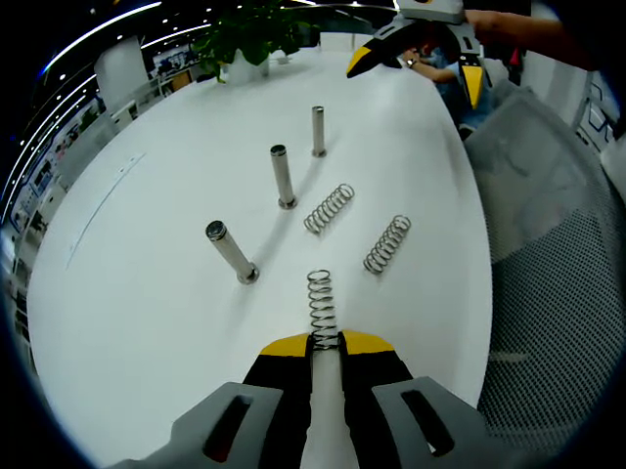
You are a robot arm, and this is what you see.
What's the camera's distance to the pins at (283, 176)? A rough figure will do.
15 cm
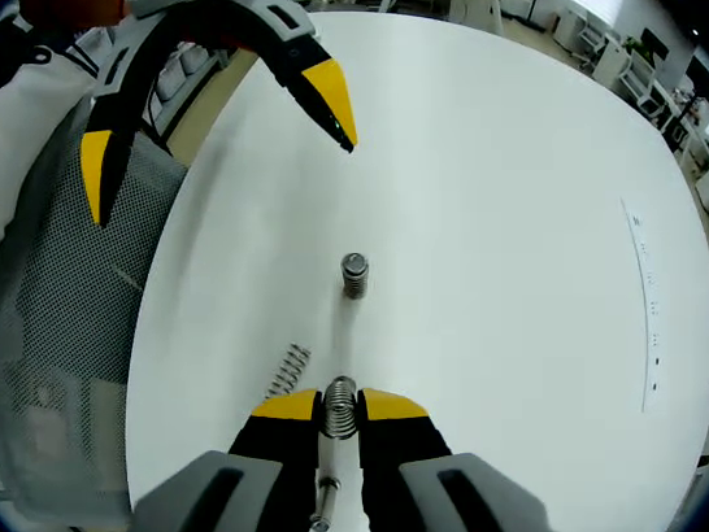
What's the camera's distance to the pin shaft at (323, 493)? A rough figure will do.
15 cm
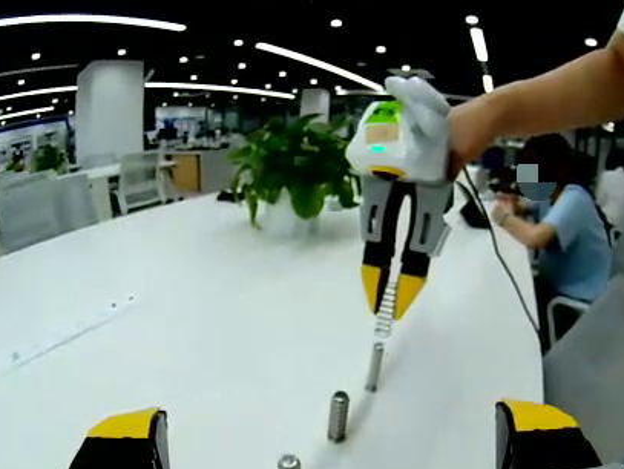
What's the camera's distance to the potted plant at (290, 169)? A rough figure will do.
71 cm
